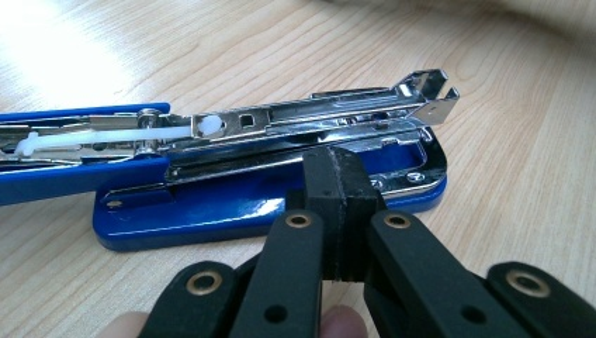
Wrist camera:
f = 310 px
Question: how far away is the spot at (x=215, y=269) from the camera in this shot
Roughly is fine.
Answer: The spot at (x=215, y=269) sits about 6 cm away.

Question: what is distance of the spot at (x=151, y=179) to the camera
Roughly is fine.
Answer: The depth is 10 cm.

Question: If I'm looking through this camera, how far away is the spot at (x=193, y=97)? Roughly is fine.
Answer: Close to 15 cm.

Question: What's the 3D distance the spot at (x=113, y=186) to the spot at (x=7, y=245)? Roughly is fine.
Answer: It's about 5 cm.

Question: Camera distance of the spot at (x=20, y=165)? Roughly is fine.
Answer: Roughly 9 cm from the viewpoint.

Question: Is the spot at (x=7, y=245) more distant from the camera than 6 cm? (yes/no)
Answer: yes

